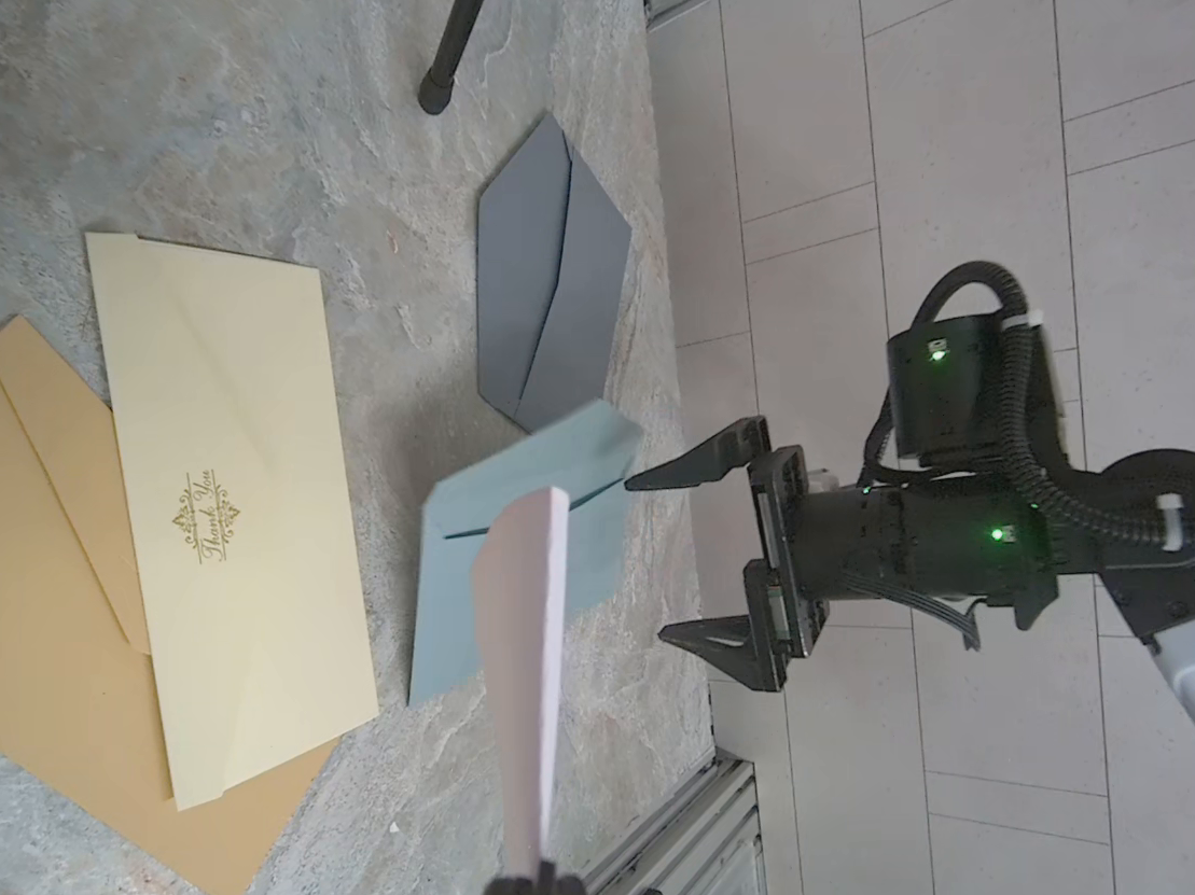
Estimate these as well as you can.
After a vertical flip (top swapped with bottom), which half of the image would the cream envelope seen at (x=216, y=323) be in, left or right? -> left
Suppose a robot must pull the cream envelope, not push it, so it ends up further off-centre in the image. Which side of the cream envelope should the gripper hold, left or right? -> left
